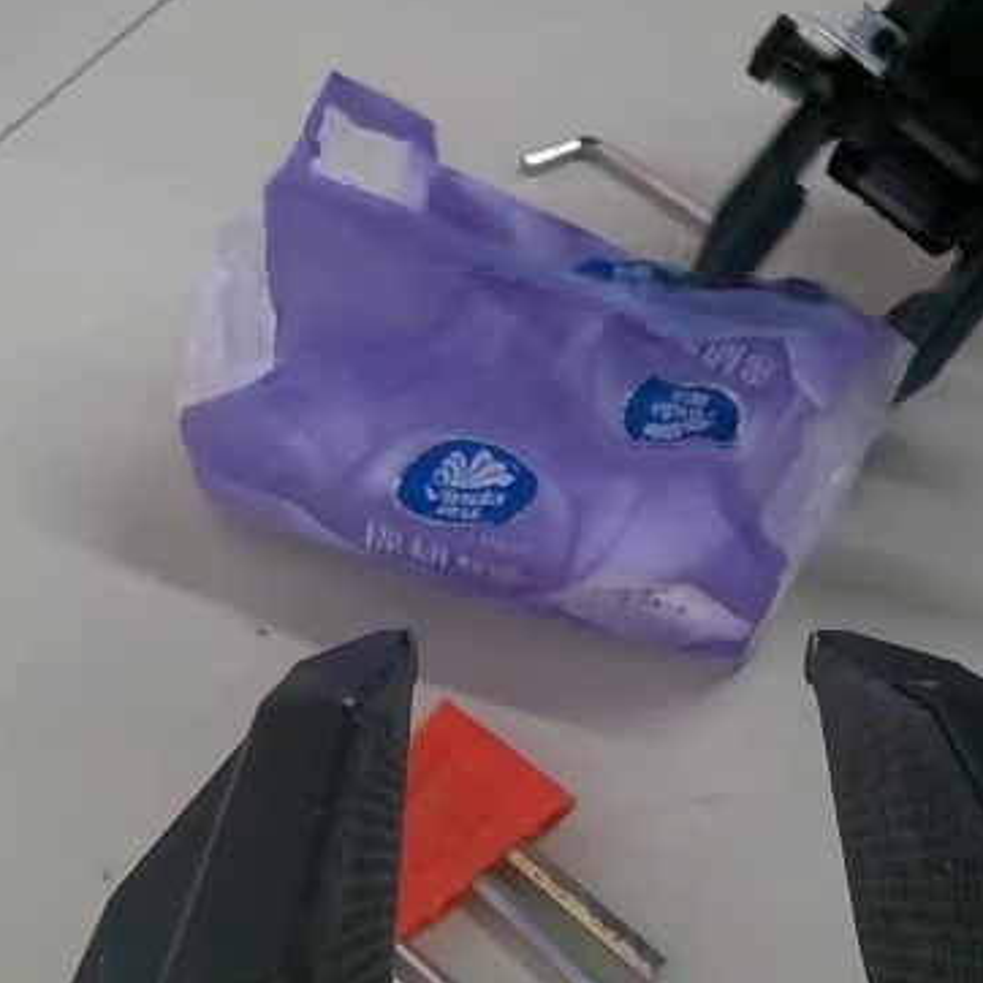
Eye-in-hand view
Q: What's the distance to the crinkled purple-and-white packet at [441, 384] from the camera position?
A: Approx. 20.7 centimetres.
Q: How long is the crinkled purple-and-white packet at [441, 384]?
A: Approx. 13.4 centimetres.
